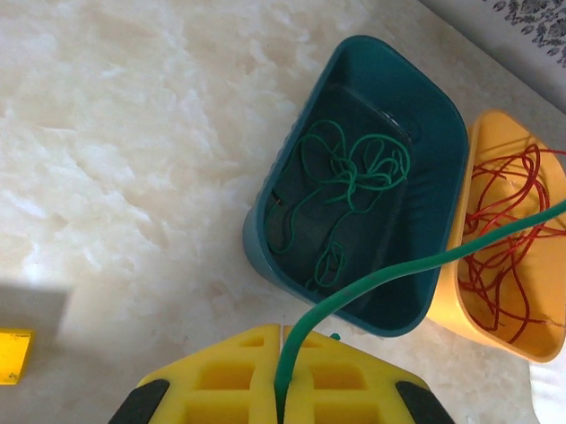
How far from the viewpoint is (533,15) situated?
47.9 centimetres

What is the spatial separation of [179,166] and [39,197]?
0.099 meters

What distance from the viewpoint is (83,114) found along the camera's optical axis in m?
0.260

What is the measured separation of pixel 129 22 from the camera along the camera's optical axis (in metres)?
0.290

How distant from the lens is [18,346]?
0.201m

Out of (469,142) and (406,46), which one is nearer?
(469,142)

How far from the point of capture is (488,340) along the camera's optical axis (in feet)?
1.019

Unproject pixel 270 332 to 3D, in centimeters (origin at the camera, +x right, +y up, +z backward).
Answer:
(-0.3, -2.9, -8.5)

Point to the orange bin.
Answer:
(473,176)

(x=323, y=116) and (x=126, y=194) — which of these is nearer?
(x=126, y=194)

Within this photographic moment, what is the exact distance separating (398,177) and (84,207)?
0.284 m

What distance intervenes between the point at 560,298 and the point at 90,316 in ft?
1.437

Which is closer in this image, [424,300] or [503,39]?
[424,300]

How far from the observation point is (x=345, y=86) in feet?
1.197

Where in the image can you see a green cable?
(384, 276)

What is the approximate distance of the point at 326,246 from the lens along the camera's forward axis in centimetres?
32.4

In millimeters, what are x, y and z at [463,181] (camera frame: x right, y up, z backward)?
(170, 29, -333)

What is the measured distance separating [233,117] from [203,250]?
0.121 meters

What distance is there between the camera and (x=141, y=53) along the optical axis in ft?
0.949
